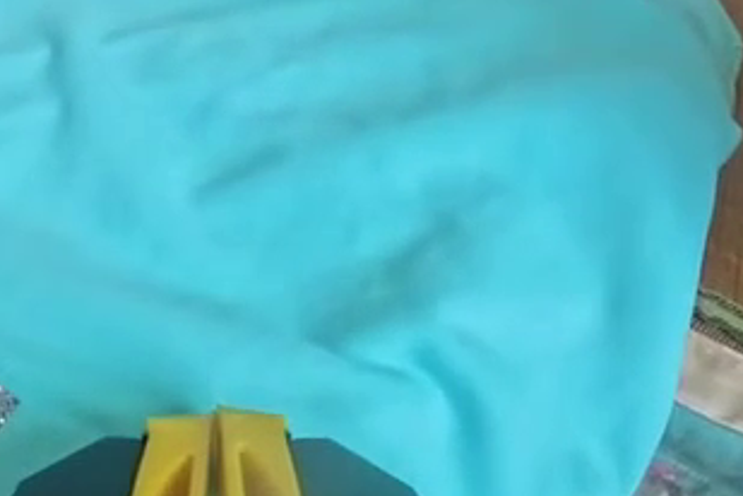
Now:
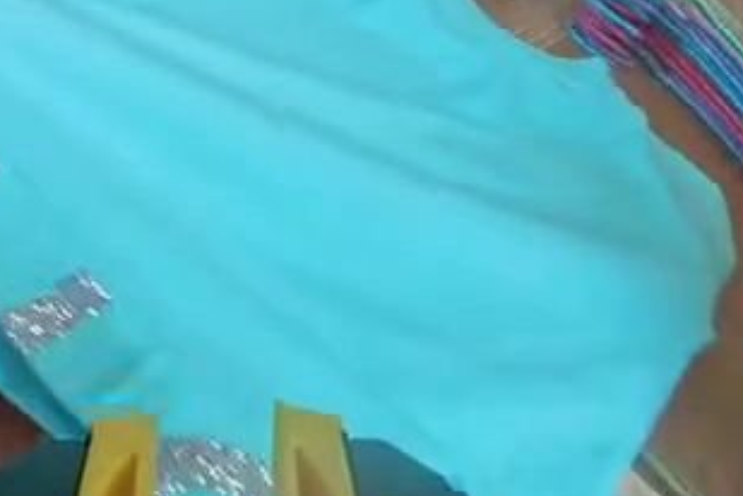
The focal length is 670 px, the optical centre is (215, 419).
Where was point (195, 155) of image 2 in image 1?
[53, 149]
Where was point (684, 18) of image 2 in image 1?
out of view
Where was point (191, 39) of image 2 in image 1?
[29, 28]
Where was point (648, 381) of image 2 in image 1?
[679, 219]
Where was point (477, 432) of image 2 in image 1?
[467, 355]
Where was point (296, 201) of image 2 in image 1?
[179, 155]
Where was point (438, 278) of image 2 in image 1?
[370, 181]
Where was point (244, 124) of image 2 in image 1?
[102, 93]
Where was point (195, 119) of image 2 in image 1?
[46, 110]
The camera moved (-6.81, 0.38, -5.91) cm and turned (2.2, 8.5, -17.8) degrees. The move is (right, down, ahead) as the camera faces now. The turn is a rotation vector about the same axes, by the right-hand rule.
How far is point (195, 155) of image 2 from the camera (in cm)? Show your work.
Same point in image 1: (53, 149)
Lens distortion: too large to triangulate
Depth by eye ≈ 35.1 cm
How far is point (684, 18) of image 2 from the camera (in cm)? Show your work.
Same point in image 1: out of view, so can't triangulate
Depth by eye ≈ 54.1 cm
